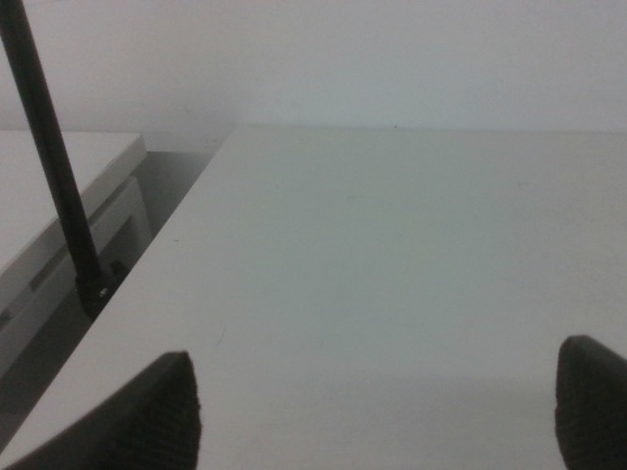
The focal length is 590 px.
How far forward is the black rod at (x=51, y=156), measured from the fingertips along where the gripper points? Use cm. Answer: The black rod at (x=51, y=156): 32.7 cm.
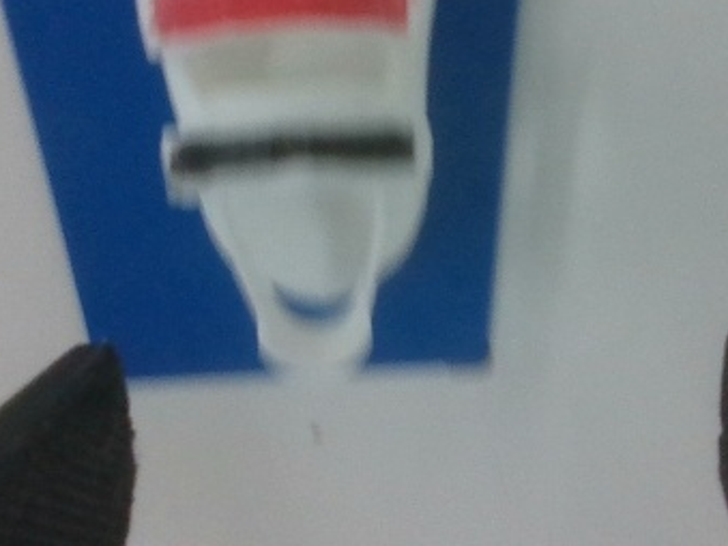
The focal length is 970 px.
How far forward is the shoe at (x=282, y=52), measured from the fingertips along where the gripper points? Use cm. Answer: The shoe at (x=282, y=52): 6.2 cm.
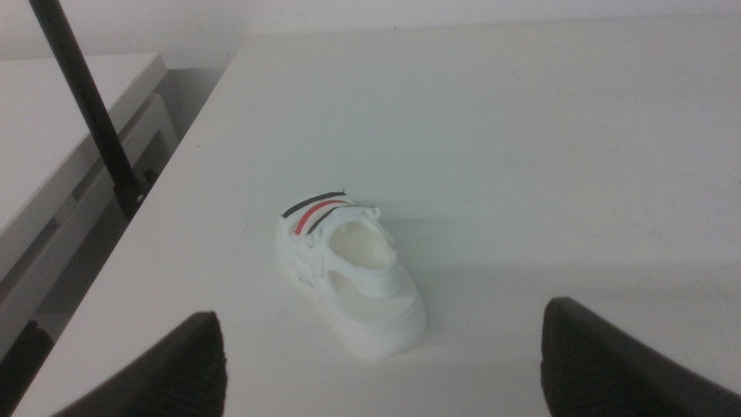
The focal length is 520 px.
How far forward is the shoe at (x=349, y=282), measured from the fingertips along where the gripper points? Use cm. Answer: The shoe at (x=349, y=282): 12.9 cm.
